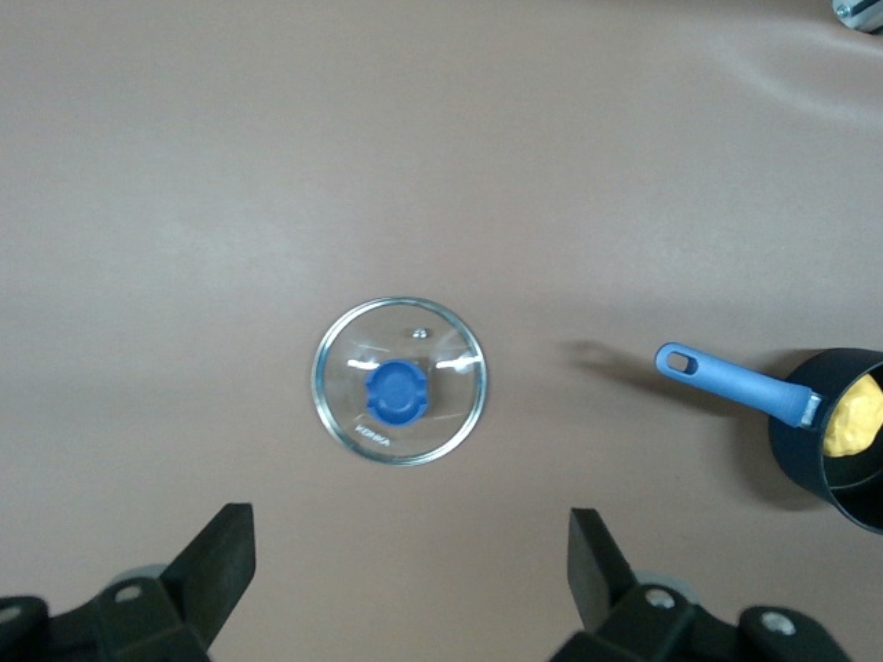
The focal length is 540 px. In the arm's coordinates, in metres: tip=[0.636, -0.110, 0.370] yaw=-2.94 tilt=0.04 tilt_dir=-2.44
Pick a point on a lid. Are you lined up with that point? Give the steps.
Lid: at (399, 381)
Where the gripper would land: (422, 381)
Error right in the picture ≈ -0.020 m
Error up in the picture ≈ 0.000 m
Picture right, in the arm's axes = (cos(yaw), sin(yaw)) = (cos(-2.94), sin(-2.94)) = (-0.980, -0.200)
Picture up, in the arm's axes = (-sin(yaw), cos(yaw)) = (0.200, -0.980)
Move = error right × picture right + error up × picture up = -0.020 × (-0.980, -0.200) + 0.000 × (0.200, -0.980) = (0.020, 0.004) m
New position = tip + move = (0.636, -0.110) + (0.020, 0.004) = (0.656, -0.106) m
Length of the move = √(0.020² + 0.004²) = 0.02040 m
Lined up (within 0.02 m)? 0.02040 ≥ 0.02, so no
